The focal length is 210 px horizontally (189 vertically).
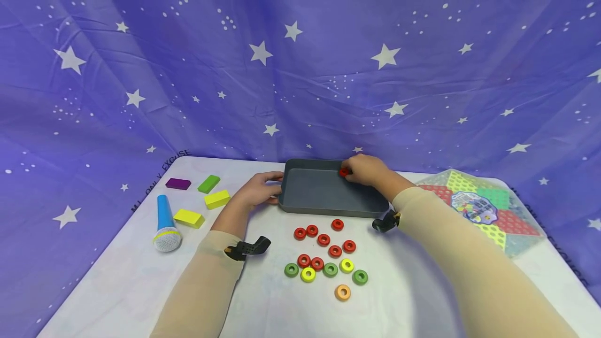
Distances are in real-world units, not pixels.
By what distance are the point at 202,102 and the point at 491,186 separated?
808mm

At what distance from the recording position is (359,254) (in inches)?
18.41

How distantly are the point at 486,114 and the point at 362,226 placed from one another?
0.384 meters

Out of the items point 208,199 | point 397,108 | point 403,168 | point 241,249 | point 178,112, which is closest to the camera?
point 241,249

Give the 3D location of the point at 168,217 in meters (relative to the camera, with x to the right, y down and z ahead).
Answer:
(-0.317, 0.129, 0.517)

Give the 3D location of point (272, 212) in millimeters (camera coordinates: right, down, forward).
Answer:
(-69, 122, 540)

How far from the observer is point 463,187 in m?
0.589

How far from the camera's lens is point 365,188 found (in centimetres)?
58.8

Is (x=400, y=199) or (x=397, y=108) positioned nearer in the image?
(x=400, y=199)

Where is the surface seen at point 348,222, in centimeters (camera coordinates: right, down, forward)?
(12.0, 14.6, 53.0)

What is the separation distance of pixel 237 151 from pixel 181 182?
187 millimetres

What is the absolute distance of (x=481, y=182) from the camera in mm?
601

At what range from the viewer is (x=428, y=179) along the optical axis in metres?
0.609

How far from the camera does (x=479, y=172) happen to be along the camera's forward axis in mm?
623

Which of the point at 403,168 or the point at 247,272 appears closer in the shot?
the point at 247,272

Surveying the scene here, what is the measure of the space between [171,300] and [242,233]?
15.8 cm

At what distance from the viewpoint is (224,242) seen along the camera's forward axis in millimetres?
395

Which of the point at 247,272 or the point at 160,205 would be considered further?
the point at 160,205

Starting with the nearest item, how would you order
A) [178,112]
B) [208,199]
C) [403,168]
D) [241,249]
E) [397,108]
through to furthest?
[241,249] → [397,108] → [208,199] → [178,112] → [403,168]

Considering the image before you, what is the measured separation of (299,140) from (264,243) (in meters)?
0.320

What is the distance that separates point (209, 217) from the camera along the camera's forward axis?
20.95 inches

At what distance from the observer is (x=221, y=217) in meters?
0.432

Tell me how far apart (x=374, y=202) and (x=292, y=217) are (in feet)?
0.714
